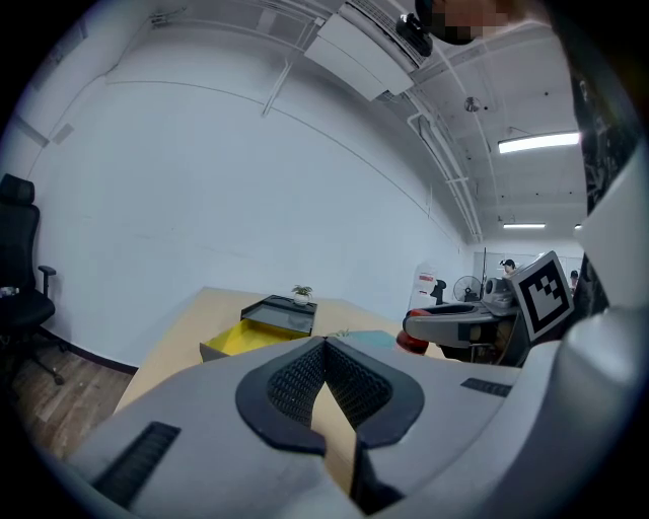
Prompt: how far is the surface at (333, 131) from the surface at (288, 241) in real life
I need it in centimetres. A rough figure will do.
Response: 114 centimetres

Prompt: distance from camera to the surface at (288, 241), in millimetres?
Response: 1050 millimetres

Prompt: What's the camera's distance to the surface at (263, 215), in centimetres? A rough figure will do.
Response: 95 centimetres

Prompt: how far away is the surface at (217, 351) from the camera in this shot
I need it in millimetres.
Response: 221 millimetres

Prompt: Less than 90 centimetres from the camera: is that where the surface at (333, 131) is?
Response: no

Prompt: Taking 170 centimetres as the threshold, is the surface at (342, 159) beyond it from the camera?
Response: no

